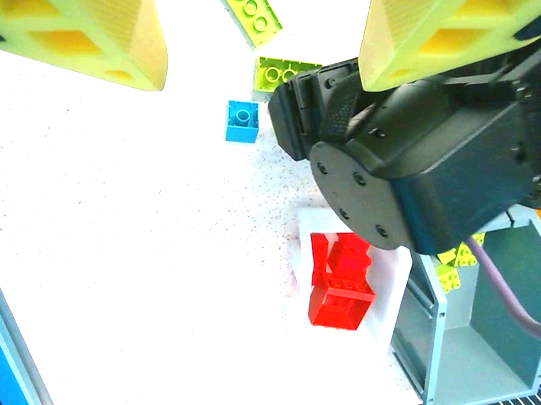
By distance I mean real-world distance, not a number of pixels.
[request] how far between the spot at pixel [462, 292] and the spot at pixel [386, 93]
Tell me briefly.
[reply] Estimated: 460 mm.
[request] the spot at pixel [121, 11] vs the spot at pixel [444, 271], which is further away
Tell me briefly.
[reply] The spot at pixel [444, 271] is farther.
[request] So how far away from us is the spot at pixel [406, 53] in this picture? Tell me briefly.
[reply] Approximately 68 mm.
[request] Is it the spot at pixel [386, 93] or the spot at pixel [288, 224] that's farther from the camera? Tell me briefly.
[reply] The spot at pixel [288, 224].
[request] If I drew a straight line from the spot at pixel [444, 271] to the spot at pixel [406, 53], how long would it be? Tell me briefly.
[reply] I'd say 453 mm.
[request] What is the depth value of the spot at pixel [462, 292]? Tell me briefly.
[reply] Its depth is about 493 mm.
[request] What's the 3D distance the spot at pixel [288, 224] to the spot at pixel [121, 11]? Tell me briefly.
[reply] It's about 353 mm.
